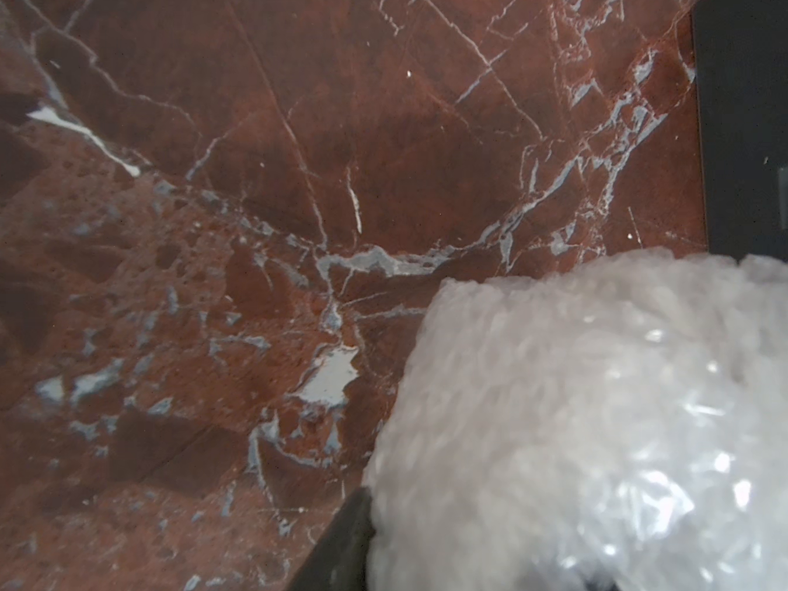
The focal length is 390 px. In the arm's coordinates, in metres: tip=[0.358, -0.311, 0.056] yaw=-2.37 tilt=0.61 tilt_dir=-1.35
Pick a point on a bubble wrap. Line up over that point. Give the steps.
Bubble wrap: pixel (787, 382)
Spot straight below the gripper: (408, 445)
Offset right in the picture ≈ 0.038 m
Offset up in the picture ≈ 0.034 m
Picture right, in the arm's axes = (cos(yaw), sin(yaw)) = (cos(-2.37), sin(-2.37)) = (-0.717, -0.697)
Picture up, in the arm's axes = (-sin(yaw), cos(yaw)) = (0.697, -0.717)
Move = offset right * picture right + offset up * picture up = 0.038 * (-0.717, -0.697) + 0.034 * (0.697, -0.717) = (-0.004, -0.051) m
Goal = tip + move = (0.358, -0.311) + (-0.004, -0.051) = (0.354, -0.362) m
Length of the move = sqrt((-0.004)^2 + (-0.051)^2) = 0.051 m
Lined up before moving (within 0.02 m)? 0.051 >= 0.02, so no
